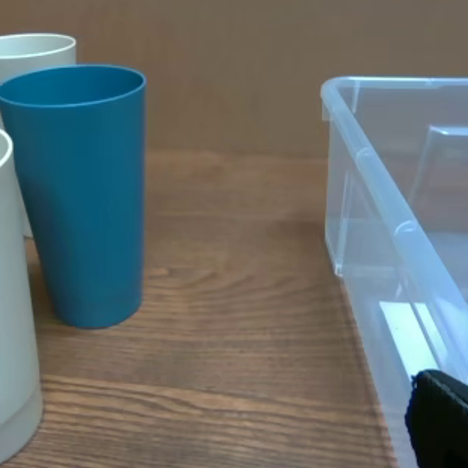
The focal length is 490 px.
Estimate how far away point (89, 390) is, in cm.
30.0
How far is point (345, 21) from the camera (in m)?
0.523
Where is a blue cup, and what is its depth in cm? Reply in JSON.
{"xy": [72, 106], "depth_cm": 25.5}
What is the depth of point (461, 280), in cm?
37.7
